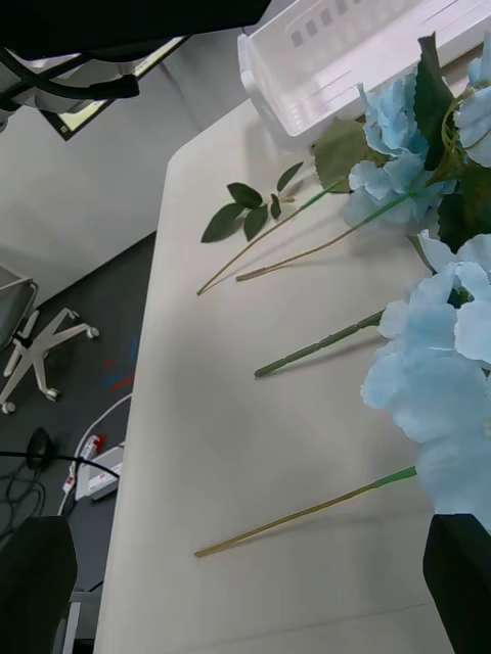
Could you check which is nearer to the camera, the blue flowers @ [440, 336] or pixel [268, 530]?
The blue flowers @ [440, 336], I think.
Could you check which is nearer to the camera, pixel [217, 309] or pixel [461, 275]?
Pixel [461, 275], I think.
Could you check which is nearer to the camera, pixel [191, 501] or pixel [461, 503]?
Pixel [461, 503], I think.
Could you check which is nearer to the camera, pixel [374, 242] or pixel [108, 602]?
Pixel [108, 602], I think.
